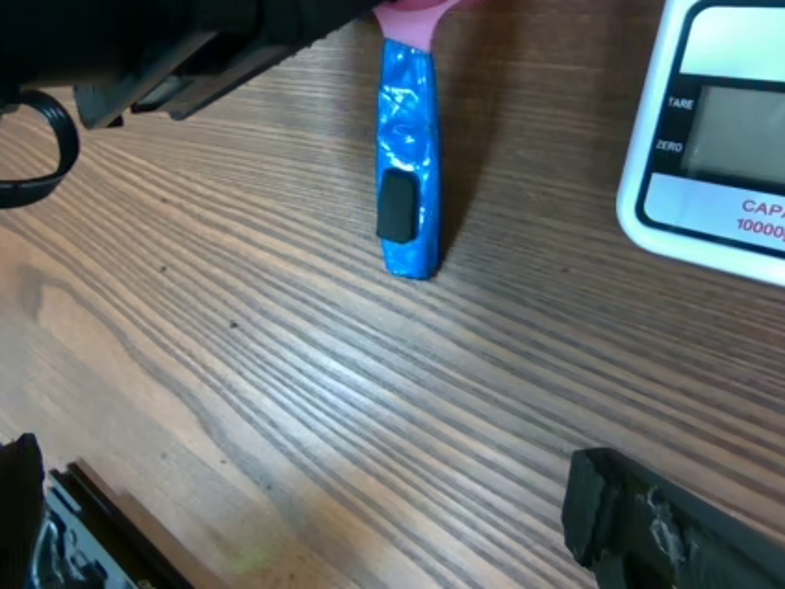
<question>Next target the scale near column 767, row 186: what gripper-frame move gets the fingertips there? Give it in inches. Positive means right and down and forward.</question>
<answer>(4.1, -1.1, 2.4)</answer>
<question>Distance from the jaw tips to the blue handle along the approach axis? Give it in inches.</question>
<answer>4.8</answer>
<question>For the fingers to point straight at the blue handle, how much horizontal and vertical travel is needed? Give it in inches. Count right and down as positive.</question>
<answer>(1.2, -0.1)</answer>
